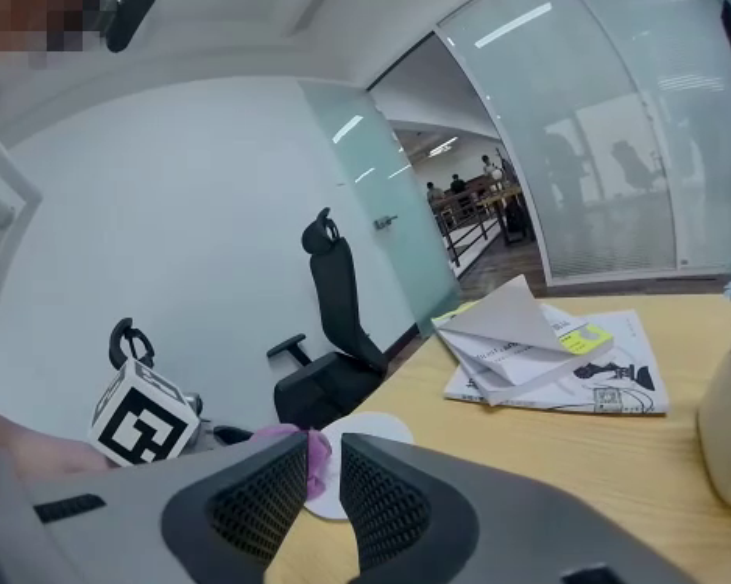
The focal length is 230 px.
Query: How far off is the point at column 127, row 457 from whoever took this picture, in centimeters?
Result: About 8.7 cm
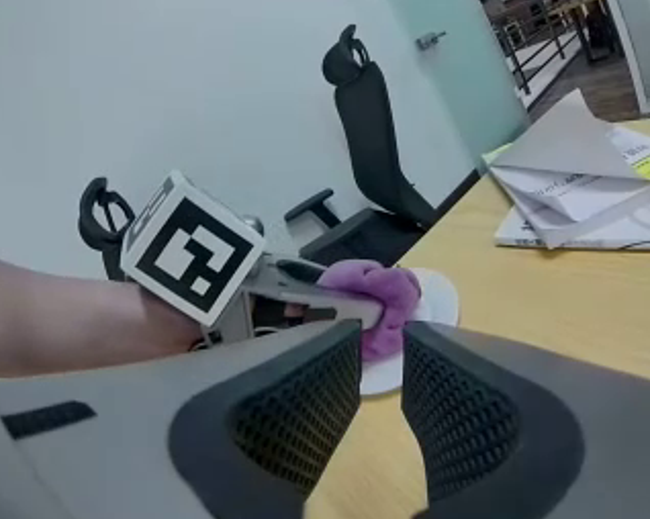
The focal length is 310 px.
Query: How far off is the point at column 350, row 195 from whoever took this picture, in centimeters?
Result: About 147.5 cm
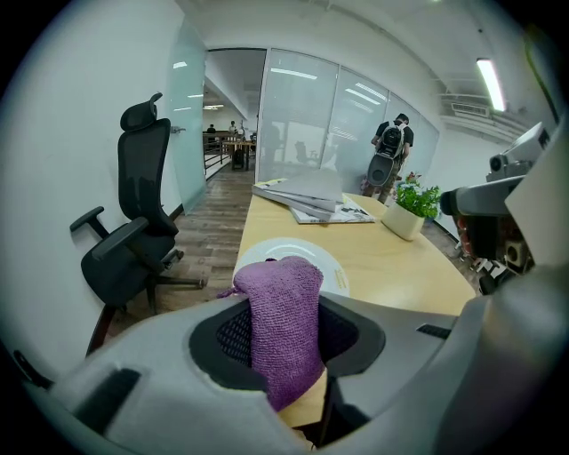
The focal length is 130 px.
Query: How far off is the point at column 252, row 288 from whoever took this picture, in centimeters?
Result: About 8.4 cm
